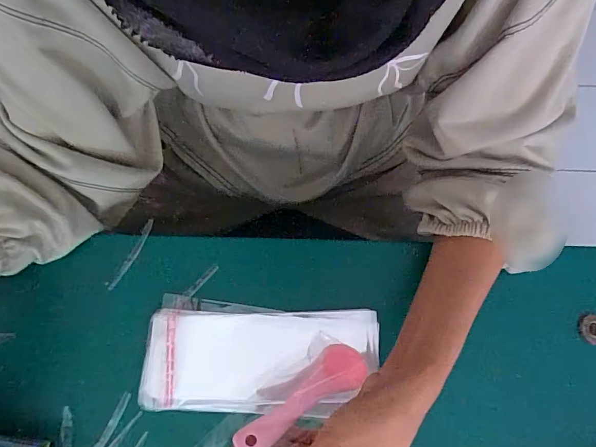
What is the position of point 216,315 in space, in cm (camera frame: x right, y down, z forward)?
(-6.9, 7.9, 33.4)

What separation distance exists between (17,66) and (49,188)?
0.096m

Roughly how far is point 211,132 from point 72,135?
157 millimetres

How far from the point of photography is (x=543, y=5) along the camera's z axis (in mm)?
216

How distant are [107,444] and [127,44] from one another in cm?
31.0

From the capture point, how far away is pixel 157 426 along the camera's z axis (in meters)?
0.319

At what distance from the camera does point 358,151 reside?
447 millimetres

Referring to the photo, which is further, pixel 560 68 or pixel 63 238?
pixel 63 238

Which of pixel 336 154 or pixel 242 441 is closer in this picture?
pixel 242 441

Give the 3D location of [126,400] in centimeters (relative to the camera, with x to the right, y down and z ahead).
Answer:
(-13.9, 14.4, 32.1)

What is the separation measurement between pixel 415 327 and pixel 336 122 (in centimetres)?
24.1

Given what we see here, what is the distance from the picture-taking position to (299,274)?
0.423 metres

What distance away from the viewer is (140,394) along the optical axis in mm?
317

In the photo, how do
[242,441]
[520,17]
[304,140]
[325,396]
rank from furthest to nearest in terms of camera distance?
[304,140], [325,396], [242,441], [520,17]

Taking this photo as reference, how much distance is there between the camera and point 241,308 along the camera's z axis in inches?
13.33

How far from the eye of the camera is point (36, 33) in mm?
252

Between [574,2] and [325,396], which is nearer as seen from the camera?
[574,2]

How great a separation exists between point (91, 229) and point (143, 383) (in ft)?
0.449

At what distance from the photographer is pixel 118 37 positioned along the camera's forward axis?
0.929ft

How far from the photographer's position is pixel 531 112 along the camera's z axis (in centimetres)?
27.3

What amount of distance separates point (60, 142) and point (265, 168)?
0.205 m

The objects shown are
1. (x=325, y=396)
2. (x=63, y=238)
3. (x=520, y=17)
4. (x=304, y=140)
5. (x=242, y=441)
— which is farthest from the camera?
(x=304, y=140)

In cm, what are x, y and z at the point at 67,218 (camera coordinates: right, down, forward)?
(-18.9, -0.4, 32.8)
